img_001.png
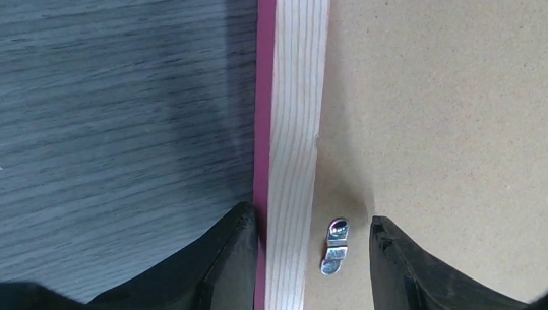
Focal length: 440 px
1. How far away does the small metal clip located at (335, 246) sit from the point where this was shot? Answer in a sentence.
Its depth is about 16.2 cm.
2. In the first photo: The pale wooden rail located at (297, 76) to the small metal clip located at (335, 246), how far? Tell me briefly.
~6.8 cm
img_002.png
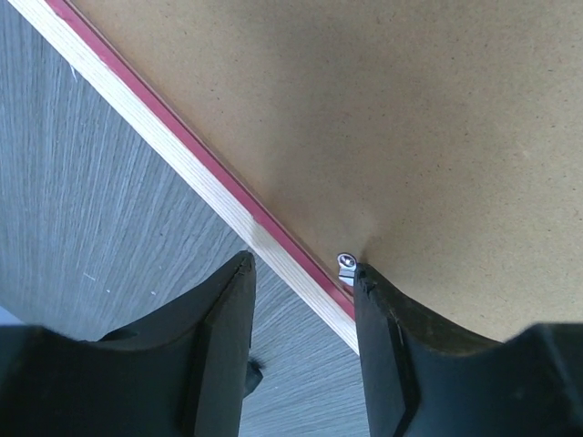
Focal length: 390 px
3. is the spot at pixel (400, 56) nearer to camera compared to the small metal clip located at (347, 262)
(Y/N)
Y
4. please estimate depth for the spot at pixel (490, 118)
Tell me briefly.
9.3 cm.
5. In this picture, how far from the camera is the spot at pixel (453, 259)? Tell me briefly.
Looks like 12.4 cm.
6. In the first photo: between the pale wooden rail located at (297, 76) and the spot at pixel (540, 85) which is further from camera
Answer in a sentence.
The spot at pixel (540, 85) is deeper.
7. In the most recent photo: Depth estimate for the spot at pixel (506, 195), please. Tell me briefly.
Maybe 10.3 cm.
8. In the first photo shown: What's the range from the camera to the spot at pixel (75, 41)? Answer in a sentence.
The depth is 12.1 cm.
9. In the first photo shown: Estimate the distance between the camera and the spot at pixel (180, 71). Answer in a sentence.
The depth is 13.1 cm.
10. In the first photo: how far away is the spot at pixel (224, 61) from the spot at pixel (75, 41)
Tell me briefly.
Just about 3.8 cm.
